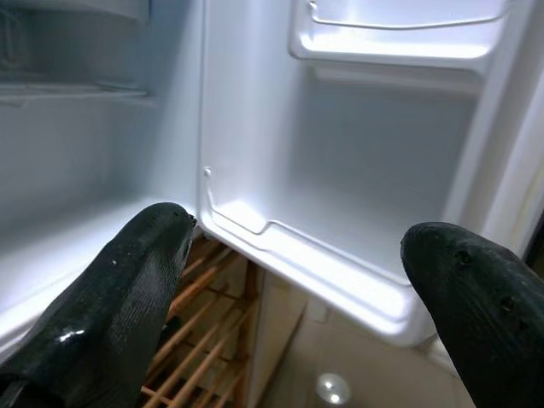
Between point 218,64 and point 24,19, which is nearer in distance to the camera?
point 218,64

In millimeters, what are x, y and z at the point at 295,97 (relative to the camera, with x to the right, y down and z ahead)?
(27, -122, 396)

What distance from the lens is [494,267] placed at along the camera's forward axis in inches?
2.70

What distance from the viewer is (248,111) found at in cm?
43.3

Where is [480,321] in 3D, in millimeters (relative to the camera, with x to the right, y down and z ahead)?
(43, 24, 71)

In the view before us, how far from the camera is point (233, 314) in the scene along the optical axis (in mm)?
683

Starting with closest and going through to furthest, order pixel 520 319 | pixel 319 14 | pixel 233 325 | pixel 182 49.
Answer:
pixel 520 319, pixel 319 14, pixel 182 49, pixel 233 325

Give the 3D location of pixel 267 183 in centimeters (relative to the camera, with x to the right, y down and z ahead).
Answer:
(-0.5, -2.6, 45.8)

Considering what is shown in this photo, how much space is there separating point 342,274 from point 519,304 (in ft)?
1.028

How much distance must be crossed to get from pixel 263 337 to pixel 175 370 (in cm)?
29.3

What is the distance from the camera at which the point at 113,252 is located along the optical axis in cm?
6.9

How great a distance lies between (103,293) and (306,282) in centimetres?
32.4

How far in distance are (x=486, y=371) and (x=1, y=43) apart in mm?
651

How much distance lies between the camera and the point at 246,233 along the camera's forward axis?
43.9 centimetres

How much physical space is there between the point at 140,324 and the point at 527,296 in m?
0.072

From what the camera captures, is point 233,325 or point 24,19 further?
point 233,325

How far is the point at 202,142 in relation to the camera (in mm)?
422

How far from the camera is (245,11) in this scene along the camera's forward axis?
389mm

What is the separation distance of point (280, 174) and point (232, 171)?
65 millimetres

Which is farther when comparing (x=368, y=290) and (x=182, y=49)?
(x=182, y=49)

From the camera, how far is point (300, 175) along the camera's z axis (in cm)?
42.2

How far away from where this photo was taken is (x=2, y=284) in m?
0.370

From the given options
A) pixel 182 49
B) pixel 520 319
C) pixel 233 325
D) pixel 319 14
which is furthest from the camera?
pixel 233 325
